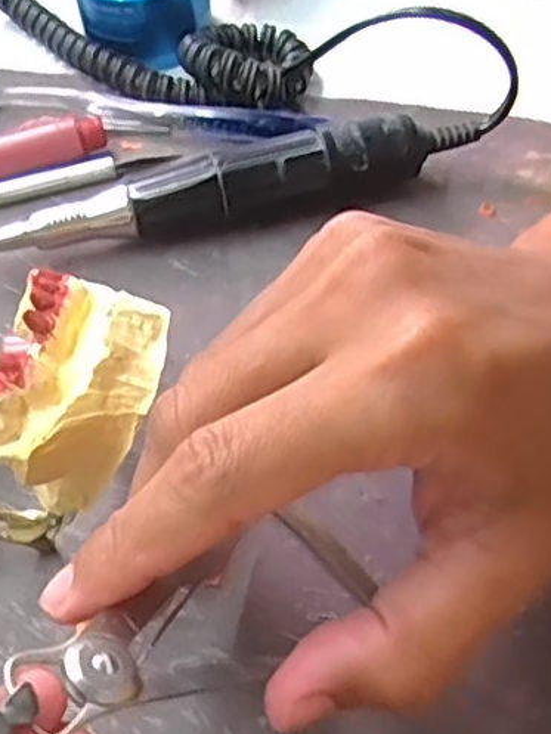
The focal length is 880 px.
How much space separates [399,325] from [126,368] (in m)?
0.07

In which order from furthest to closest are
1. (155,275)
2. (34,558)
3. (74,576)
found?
(155,275)
(34,558)
(74,576)

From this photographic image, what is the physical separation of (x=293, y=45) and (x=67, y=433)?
0.758ft

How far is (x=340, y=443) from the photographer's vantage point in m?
0.16

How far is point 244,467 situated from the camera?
157 millimetres

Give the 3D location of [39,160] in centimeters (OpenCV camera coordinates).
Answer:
(-9.2, -8.1, 33.3)

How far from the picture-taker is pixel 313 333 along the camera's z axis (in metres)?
0.17

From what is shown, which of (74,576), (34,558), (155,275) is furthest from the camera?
(155,275)

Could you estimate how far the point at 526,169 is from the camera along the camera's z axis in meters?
0.33

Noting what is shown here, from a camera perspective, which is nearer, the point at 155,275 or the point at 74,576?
the point at 74,576

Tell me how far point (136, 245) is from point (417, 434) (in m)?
0.18

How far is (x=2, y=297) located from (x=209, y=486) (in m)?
0.18

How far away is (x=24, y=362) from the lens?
0.632 feet

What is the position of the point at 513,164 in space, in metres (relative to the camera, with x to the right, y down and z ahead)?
(0.090, -0.077, 0.333)

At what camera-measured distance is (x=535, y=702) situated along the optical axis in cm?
22.3

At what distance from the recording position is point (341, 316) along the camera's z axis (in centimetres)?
16.9

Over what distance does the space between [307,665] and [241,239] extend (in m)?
0.18

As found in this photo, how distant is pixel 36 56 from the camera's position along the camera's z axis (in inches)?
15.45

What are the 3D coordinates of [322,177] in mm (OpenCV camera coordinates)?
(16, -67, 306)

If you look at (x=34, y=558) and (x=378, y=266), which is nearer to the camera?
(x=378, y=266)

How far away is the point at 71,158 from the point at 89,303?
0.479 feet

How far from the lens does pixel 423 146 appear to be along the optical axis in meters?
0.32
